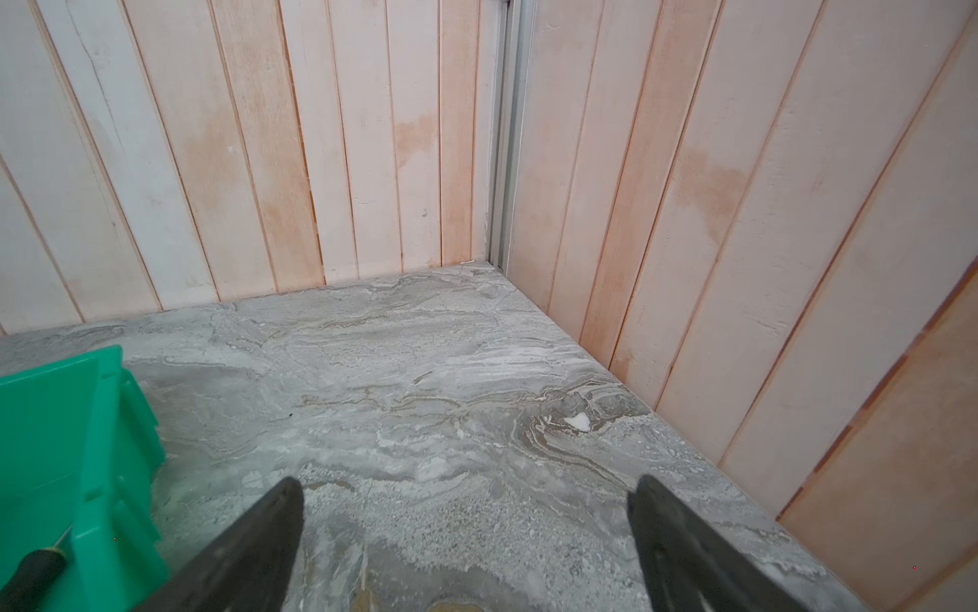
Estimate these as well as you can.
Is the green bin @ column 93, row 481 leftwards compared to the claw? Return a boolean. True
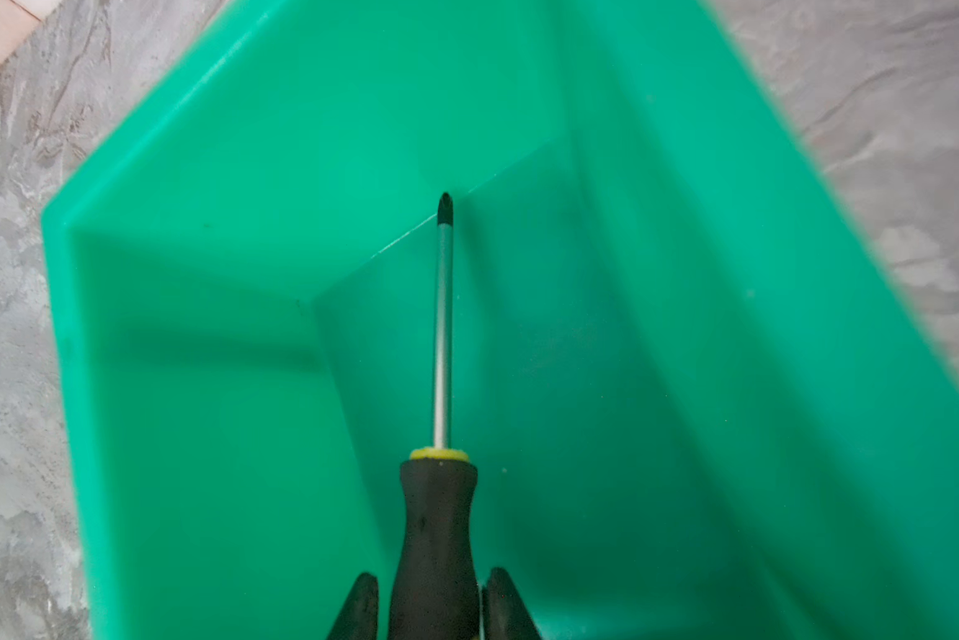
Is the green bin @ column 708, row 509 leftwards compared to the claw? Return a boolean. False
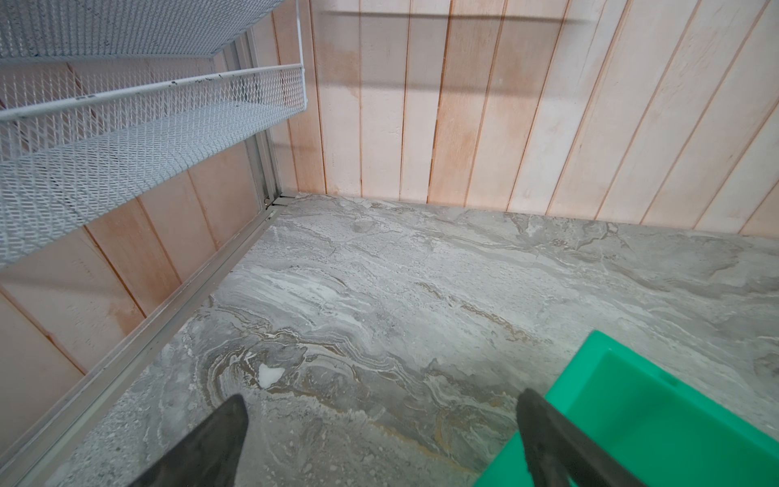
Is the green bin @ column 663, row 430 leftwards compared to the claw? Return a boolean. False
